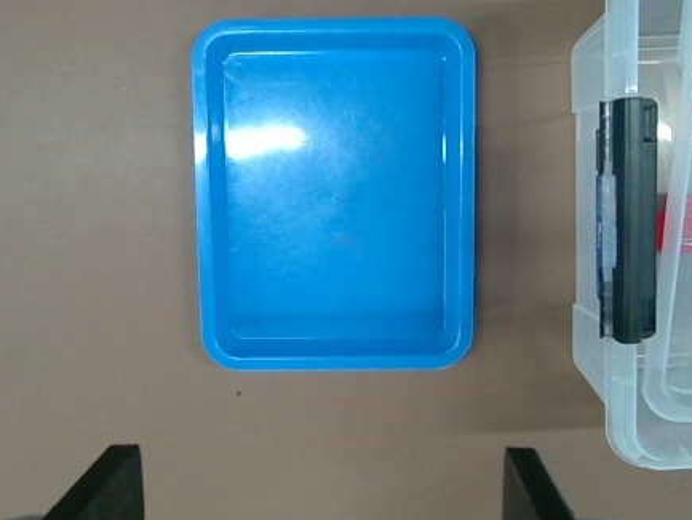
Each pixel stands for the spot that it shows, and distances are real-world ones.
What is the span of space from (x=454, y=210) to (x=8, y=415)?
0.504 metres

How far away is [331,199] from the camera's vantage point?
0.615m

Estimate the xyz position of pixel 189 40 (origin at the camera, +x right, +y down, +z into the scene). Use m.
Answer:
(-0.152, -0.212, 0.599)

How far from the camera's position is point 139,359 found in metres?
0.640

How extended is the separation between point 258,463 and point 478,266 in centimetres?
30.7

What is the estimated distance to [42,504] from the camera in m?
0.663

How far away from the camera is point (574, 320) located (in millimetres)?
626

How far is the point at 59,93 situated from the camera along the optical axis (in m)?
0.608

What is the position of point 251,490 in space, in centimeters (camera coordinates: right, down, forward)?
(-9.9, 24.2, 65.7)

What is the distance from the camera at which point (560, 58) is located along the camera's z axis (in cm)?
59.3

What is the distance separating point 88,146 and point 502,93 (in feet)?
1.347

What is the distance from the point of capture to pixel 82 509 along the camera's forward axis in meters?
0.123

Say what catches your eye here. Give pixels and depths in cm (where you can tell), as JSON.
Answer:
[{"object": "box", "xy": [596, 68]}, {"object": "tray", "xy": [331, 196], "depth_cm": 61.4}]

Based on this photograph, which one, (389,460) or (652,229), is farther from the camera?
(389,460)

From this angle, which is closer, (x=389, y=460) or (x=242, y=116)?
(x=242, y=116)

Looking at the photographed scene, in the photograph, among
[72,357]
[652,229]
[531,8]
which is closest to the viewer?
[652,229]

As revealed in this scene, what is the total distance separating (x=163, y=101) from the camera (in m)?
0.607

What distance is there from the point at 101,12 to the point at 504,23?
0.390 metres
